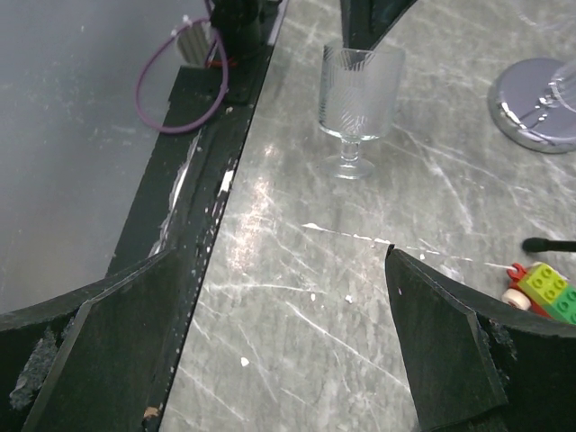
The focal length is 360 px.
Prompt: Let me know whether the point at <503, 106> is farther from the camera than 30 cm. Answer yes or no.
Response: Yes.

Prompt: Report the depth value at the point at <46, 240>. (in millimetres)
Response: About 446 mm.

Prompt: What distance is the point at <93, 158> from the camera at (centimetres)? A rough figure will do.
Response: About 48 cm.

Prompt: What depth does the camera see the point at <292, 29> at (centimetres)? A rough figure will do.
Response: About 55 cm.

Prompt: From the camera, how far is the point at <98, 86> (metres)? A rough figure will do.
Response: About 0.52 m.

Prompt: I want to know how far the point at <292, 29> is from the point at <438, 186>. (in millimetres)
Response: About 332 mm.

